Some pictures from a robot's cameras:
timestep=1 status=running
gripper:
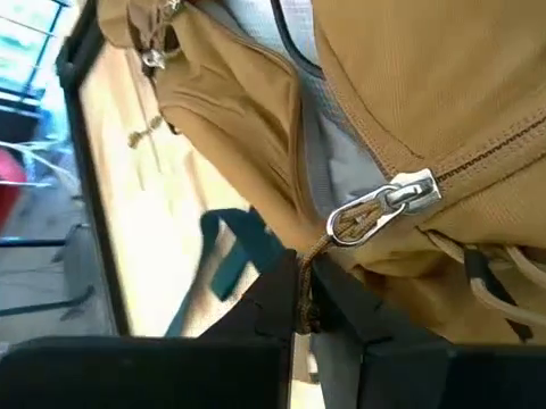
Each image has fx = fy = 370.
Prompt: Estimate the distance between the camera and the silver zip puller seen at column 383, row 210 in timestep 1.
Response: About 120 millimetres.

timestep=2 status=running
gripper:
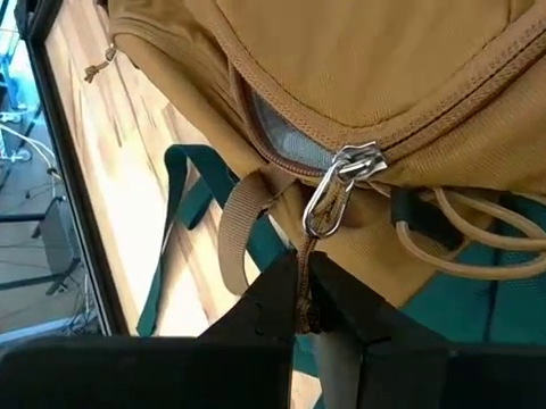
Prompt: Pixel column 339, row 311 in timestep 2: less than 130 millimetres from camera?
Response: yep

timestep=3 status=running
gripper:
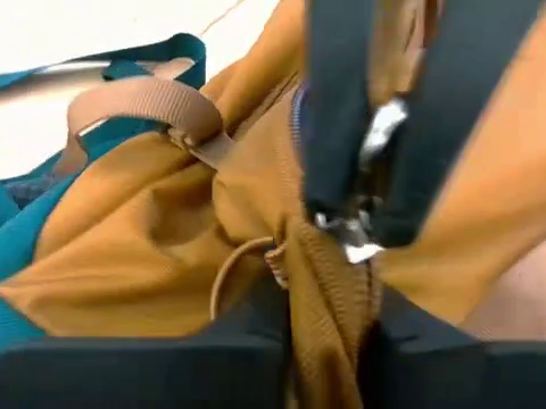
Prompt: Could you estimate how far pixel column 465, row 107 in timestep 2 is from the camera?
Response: It's roughly 116 millimetres from the lens.

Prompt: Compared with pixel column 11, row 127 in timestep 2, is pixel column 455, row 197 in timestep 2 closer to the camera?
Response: yep

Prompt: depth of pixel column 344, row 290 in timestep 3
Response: About 72 millimetres from the camera.

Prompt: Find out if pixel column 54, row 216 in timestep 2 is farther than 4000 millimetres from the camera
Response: nope

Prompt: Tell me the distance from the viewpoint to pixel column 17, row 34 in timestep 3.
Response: That's 288 millimetres.

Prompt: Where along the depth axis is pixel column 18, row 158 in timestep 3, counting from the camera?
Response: Its depth is about 244 millimetres.

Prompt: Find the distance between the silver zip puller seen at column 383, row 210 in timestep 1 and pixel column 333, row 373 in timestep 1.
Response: About 60 millimetres apart.

